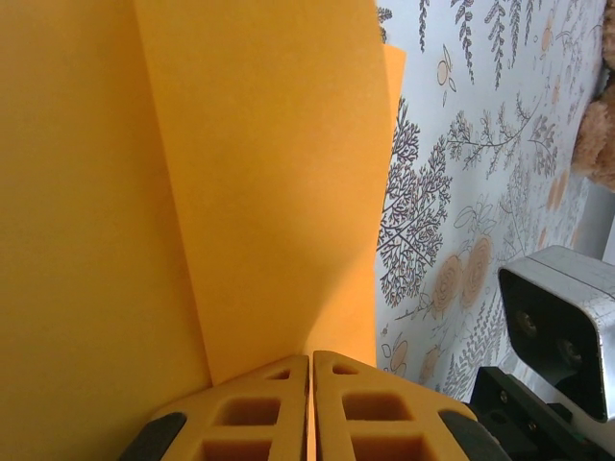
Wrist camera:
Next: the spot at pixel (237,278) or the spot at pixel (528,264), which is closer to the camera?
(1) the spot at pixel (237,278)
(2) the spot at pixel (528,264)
(1) the spot at pixel (237,278)
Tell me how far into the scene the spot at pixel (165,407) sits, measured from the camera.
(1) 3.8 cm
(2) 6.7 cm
(2) 6.7 cm
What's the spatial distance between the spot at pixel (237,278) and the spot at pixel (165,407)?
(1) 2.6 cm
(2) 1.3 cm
(1) 2.6 cm
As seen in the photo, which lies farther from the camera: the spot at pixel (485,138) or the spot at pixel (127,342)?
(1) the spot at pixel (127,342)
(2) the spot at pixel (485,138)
(2) the spot at pixel (485,138)
